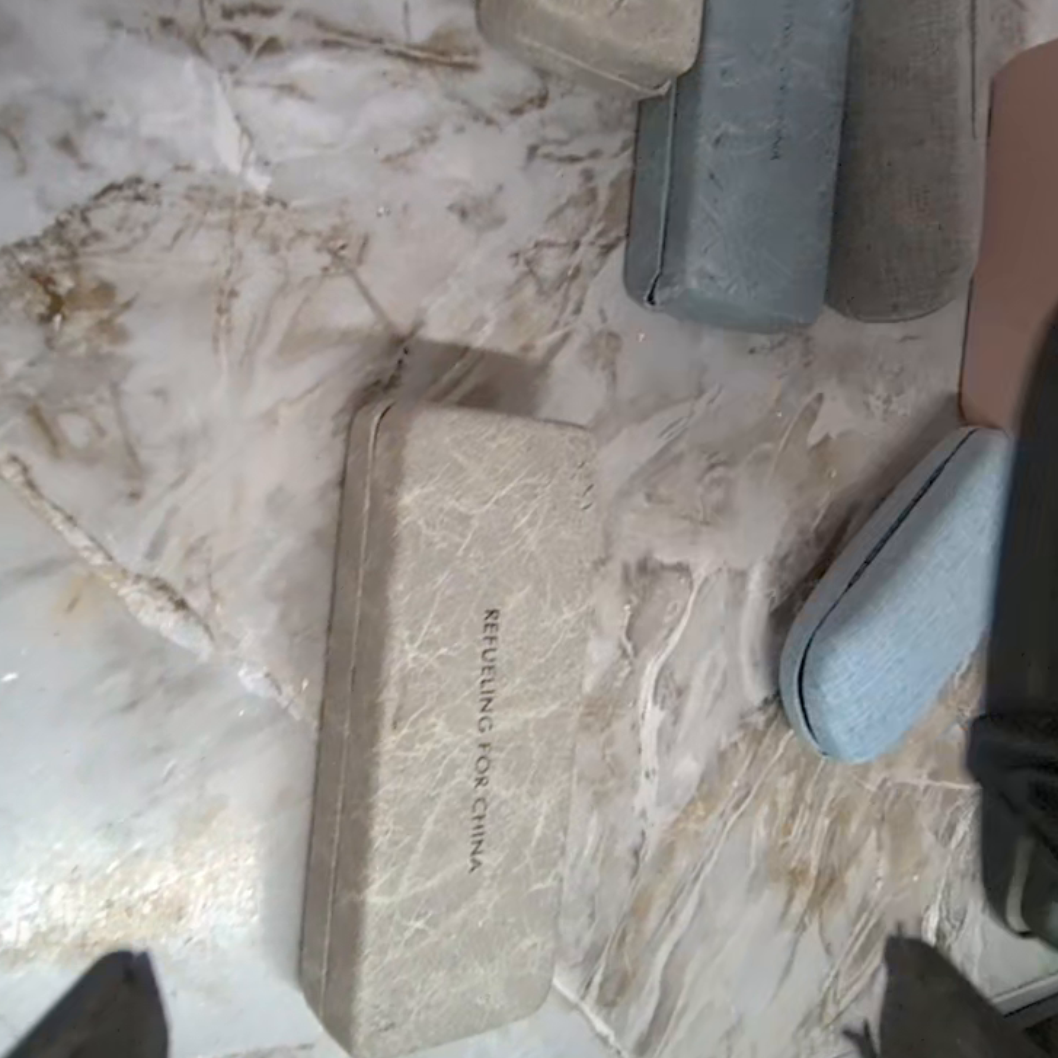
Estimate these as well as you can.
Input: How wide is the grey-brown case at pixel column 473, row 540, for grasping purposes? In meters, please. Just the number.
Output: 0.070
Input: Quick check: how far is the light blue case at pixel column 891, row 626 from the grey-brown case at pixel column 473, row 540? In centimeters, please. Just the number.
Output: 18.5
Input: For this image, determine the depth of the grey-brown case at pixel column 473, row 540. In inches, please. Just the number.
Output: 10.2
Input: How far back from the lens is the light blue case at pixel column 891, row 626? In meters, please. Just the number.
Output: 0.360
